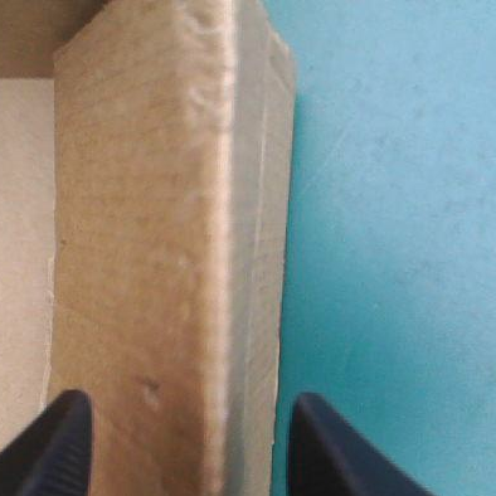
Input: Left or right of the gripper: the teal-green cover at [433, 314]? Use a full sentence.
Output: With respect to the fingers, the teal-green cover at [433, 314] is located on the right.
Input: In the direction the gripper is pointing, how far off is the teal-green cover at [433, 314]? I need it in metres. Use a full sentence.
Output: The fingertips would draw level with the teal-green cover at [433, 314] after a forward move of 0.078 m.
